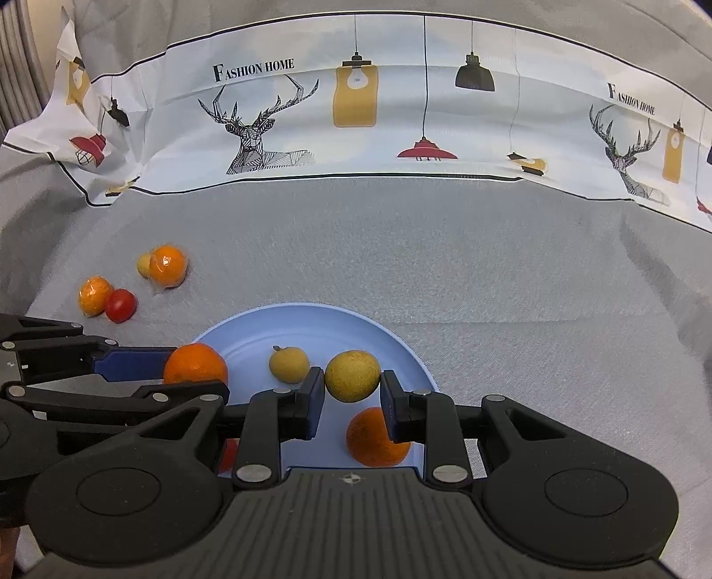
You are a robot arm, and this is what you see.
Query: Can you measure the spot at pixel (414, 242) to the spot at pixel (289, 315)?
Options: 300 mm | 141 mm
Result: 141 mm
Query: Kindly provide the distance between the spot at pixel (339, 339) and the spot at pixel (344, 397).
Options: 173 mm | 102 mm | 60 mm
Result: 102 mm
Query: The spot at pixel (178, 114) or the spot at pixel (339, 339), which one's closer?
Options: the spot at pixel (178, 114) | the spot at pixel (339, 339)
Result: the spot at pixel (339, 339)
